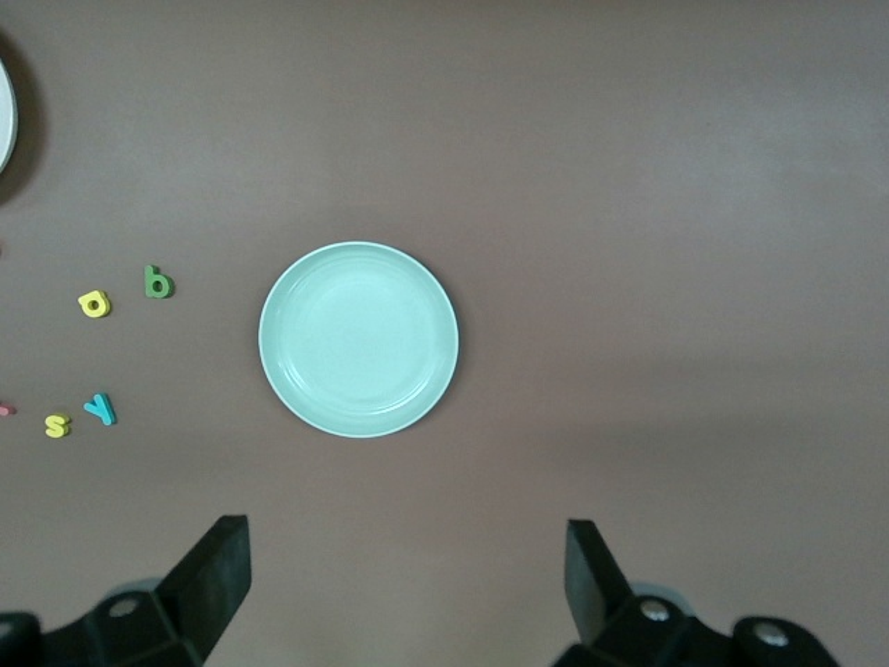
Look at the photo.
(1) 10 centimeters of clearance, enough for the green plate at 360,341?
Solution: Nope.
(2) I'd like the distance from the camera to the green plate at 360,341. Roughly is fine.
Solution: 56 centimeters.
